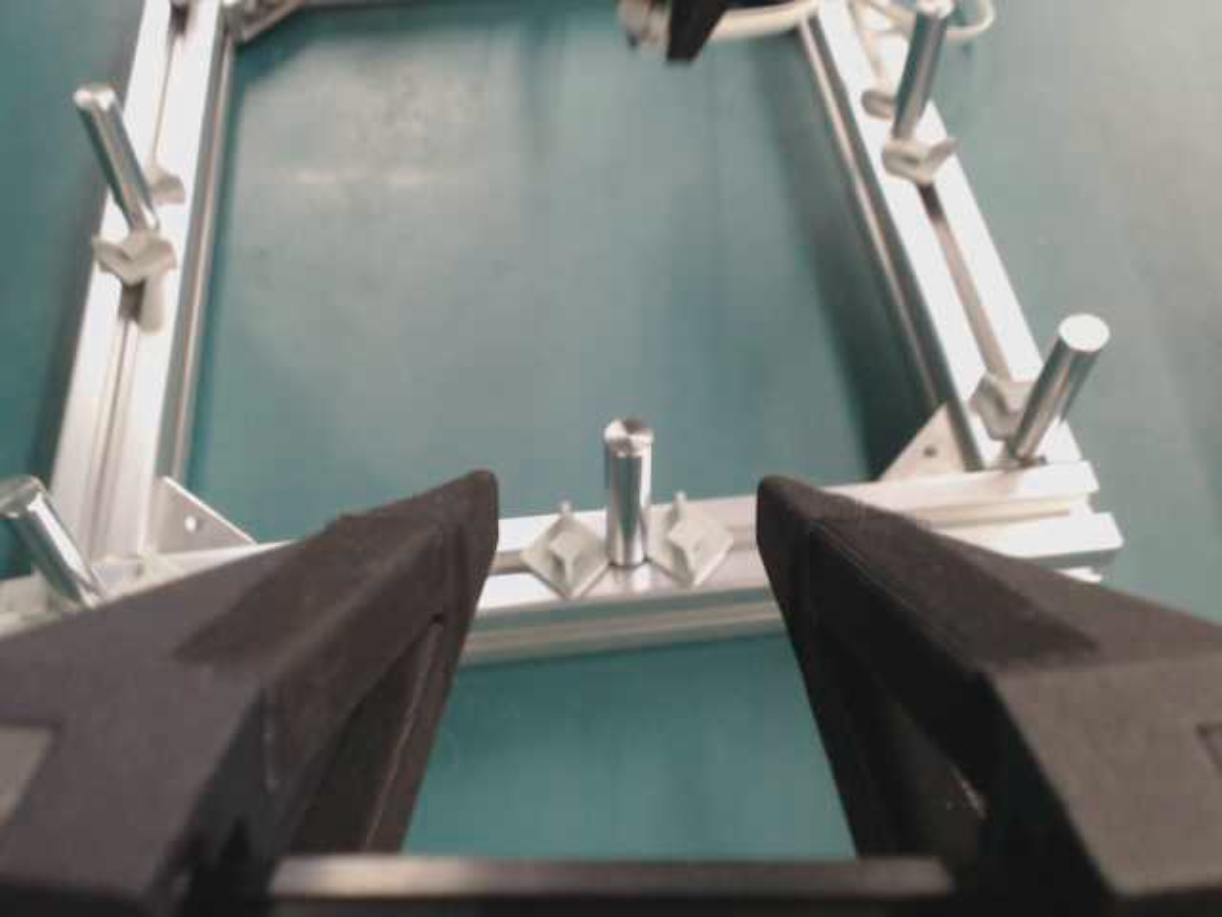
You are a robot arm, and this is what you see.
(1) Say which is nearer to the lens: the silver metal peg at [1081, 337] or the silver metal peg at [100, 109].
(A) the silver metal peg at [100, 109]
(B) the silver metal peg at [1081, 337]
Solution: B
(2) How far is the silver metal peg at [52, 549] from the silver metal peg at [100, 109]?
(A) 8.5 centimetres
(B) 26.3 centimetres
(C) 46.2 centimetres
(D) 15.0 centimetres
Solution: D
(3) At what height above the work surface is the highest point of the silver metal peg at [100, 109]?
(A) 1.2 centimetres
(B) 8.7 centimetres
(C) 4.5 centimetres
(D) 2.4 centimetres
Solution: B
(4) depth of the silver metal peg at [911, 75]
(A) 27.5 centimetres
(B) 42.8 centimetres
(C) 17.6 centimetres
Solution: B
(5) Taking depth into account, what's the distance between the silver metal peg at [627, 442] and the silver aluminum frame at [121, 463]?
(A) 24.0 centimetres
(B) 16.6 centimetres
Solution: B
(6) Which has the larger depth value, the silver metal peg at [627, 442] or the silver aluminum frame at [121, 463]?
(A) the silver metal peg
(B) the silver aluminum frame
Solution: B
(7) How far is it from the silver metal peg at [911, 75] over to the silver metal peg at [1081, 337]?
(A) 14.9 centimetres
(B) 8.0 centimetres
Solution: A
